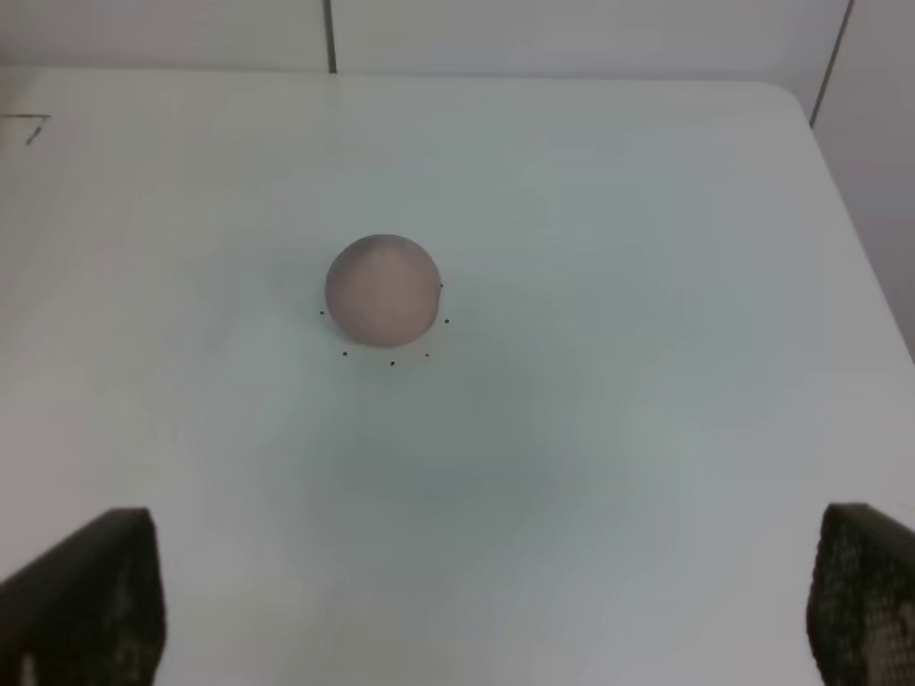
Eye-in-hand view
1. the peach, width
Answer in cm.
6.5 centimeters
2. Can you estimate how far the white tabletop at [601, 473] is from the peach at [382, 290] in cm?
15.3 centimeters
